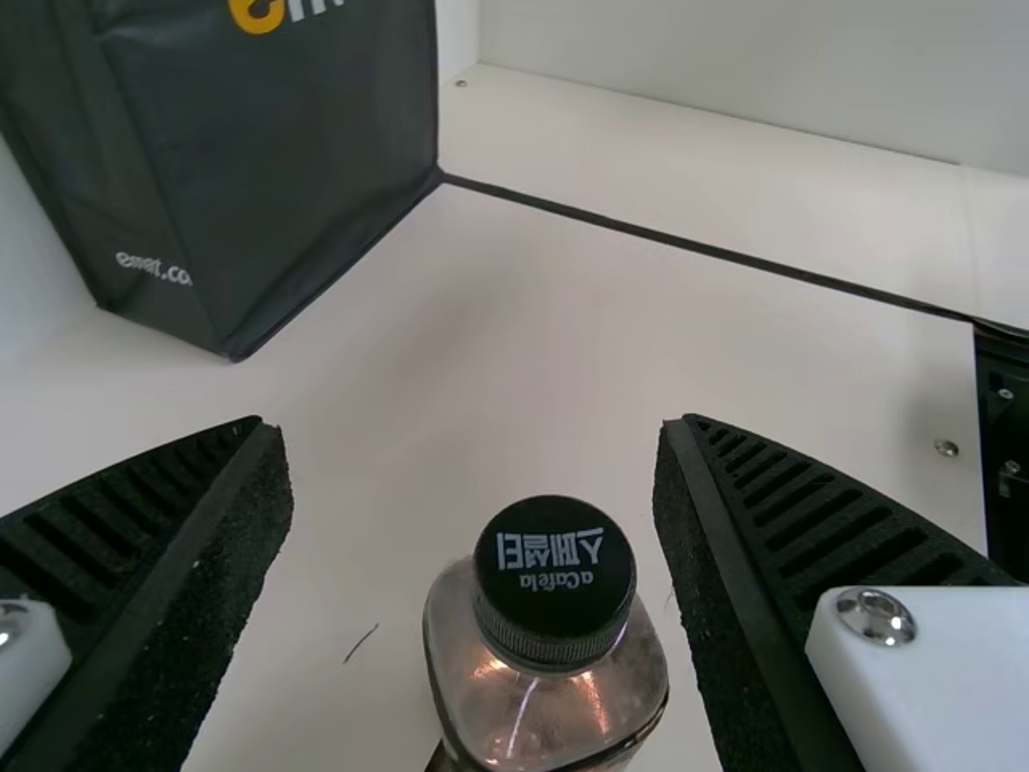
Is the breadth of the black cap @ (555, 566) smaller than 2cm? No.
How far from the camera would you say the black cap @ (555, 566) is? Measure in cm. 14.7
